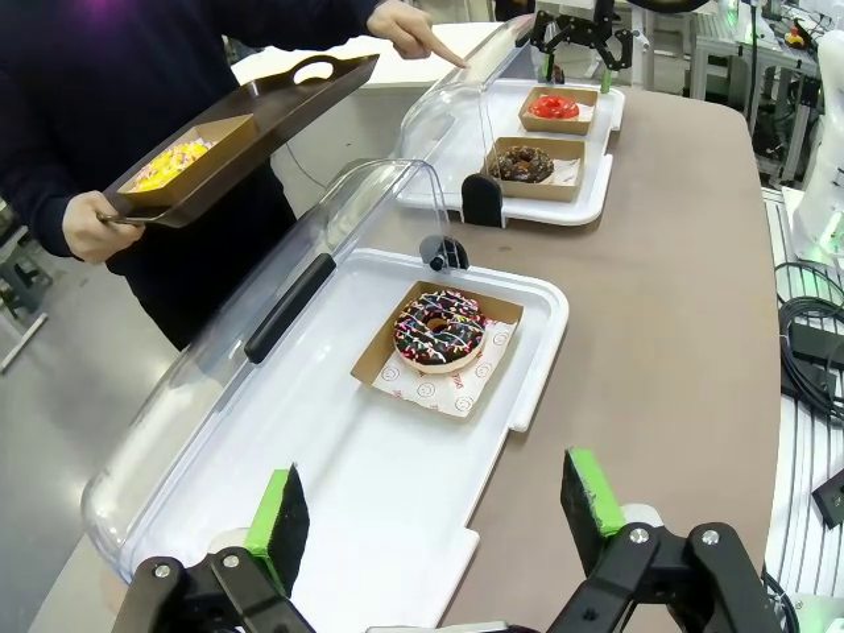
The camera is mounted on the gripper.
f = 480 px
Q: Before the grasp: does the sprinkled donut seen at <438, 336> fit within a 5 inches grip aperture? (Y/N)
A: Y
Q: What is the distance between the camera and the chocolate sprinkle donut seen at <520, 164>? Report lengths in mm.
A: 662 millimetres
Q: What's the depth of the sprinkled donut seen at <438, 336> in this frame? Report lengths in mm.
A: 469 millimetres
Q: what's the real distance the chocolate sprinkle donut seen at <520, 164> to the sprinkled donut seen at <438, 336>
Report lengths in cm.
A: 33.8 centimetres
